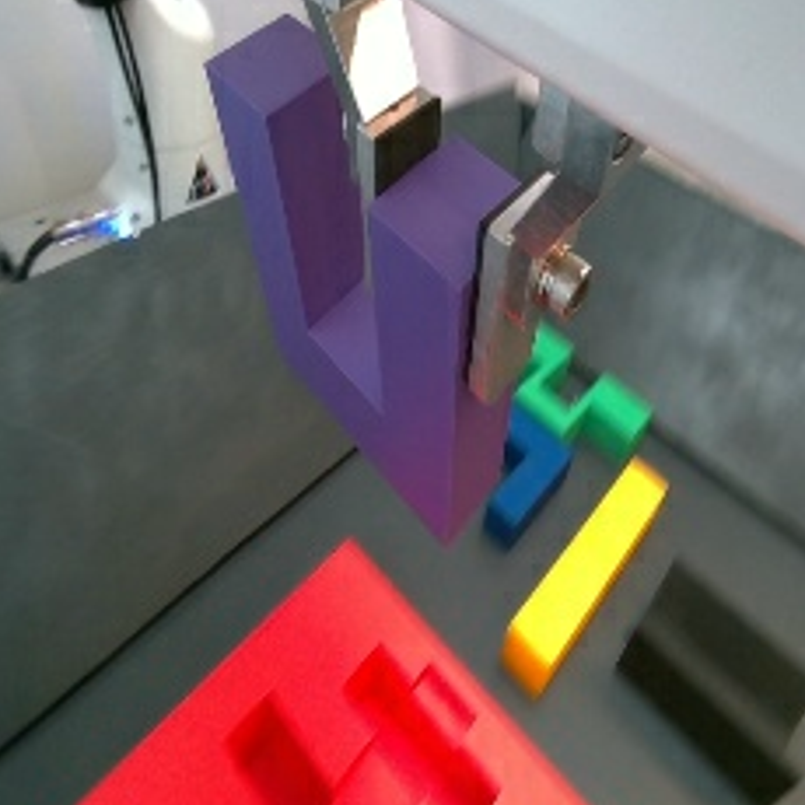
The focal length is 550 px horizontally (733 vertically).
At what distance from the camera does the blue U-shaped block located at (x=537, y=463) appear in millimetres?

517 mm

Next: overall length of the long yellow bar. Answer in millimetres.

206 mm

